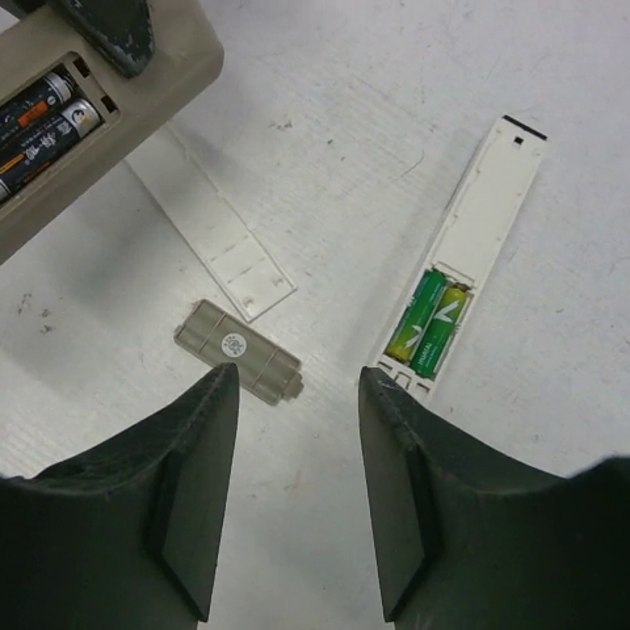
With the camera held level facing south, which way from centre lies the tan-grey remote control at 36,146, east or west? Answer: east
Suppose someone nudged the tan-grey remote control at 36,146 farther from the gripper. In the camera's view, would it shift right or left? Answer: left
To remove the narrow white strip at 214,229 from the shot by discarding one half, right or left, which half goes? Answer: left
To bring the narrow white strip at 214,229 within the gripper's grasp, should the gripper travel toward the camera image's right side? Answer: no
